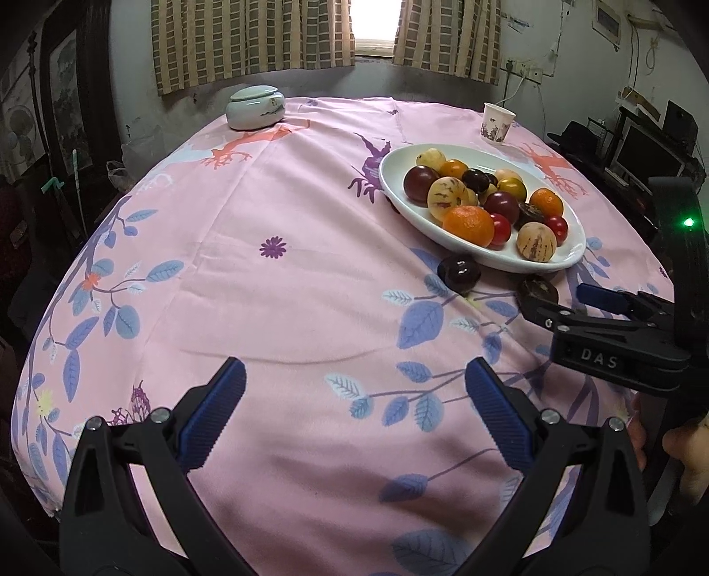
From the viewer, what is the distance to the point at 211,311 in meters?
0.191

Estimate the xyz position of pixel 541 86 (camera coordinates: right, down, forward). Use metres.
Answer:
(0.948, -0.986, 0.856)

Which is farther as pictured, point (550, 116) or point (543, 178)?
point (550, 116)

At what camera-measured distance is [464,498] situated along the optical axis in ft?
0.327

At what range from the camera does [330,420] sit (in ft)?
0.470

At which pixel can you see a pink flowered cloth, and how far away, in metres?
(274,284), 0.211 metres

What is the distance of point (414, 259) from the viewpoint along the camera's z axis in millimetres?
224

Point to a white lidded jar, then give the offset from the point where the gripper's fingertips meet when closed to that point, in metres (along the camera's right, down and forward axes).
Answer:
(256, 107), offset (-0.204, -0.398, 0.328)

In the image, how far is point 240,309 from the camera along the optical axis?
0.193m

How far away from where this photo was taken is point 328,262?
22.9cm

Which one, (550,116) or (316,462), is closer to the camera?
(316,462)

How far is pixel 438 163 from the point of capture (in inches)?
11.77

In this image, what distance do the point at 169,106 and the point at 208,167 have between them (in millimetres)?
1134

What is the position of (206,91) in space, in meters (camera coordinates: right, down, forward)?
(-0.697, -0.899, 0.910)

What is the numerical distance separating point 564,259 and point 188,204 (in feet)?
1.432

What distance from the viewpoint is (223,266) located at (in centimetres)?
22.1

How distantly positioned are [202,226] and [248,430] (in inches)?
8.62

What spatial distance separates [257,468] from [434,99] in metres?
1.357

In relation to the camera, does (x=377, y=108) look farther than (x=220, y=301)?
Yes

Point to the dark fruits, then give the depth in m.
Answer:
[460, 272], 0.195 m
